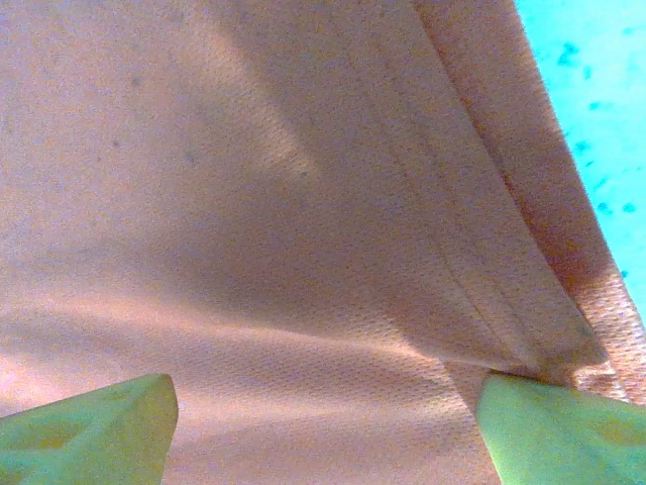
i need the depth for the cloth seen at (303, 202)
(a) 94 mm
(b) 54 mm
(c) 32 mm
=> (a)
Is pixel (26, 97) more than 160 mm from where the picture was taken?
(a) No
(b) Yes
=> (a)
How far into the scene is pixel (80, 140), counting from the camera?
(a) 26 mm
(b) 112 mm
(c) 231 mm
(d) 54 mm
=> (b)
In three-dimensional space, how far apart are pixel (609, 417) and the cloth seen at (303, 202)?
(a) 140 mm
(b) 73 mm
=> (b)
